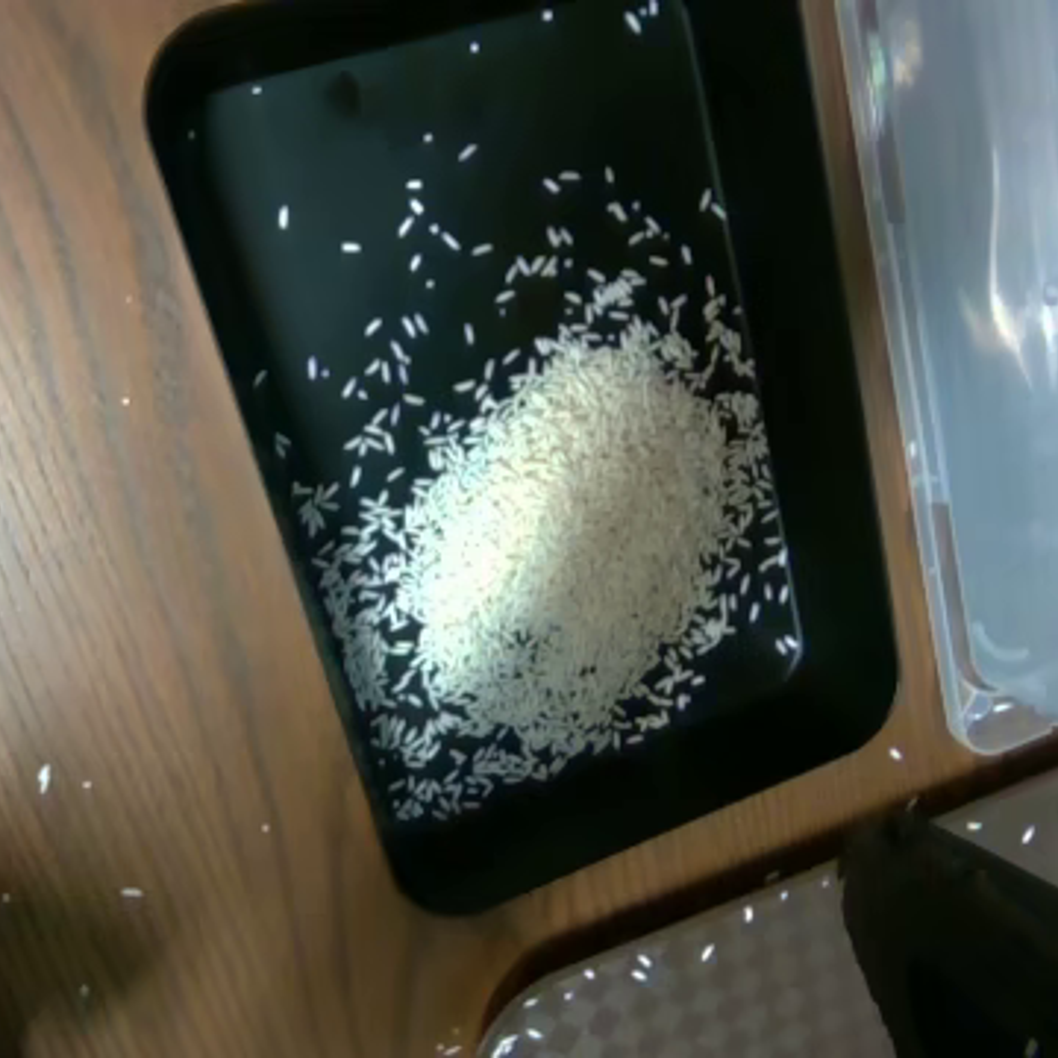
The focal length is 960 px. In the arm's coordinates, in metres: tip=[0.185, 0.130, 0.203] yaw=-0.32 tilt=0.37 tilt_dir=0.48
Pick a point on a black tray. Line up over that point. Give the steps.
Black tray: at (365, 74)
Going straight down, the gripper lands at: (216, 507)
Offset right in the image ≈ 0.046 m
Offset up in the image ≈ 0.129 m
Image right, in the arm's axes = (cos(yaw), sin(yaw)) = (cos(-0.32), sin(-0.32)) = (0.949, -0.315)
Image up, in the arm's axes = (-sin(yaw), cos(yaw)) = (0.315, 0.949)
Move = offset right × image right + offset up × image up = 0.046 × (0.949, -0.315) + 0.129 × (0.315, 0.949) = (0.084, 0.108) m
Target = tip + move = (0.185, 0.130) + (0.084, 0.108) = (0.269, 0.238) m
Length of the move = √(0.084² + 0.108²) = 0.137 m
Already lined up (within 0.02 m)? 0.137 ≥ 0.02, so no
